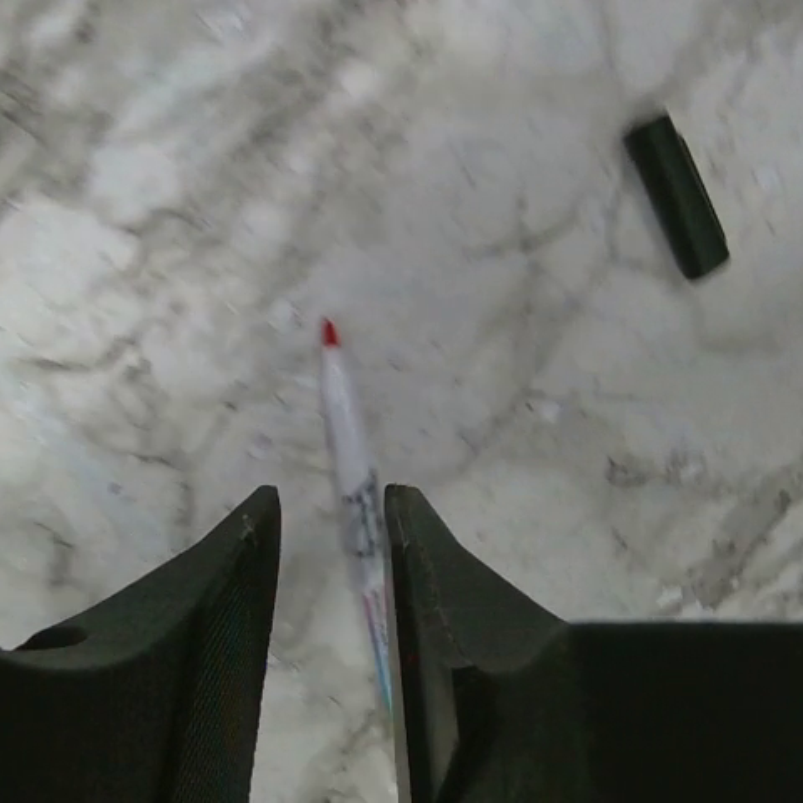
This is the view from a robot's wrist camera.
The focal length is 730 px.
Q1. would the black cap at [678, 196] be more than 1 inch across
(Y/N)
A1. N.

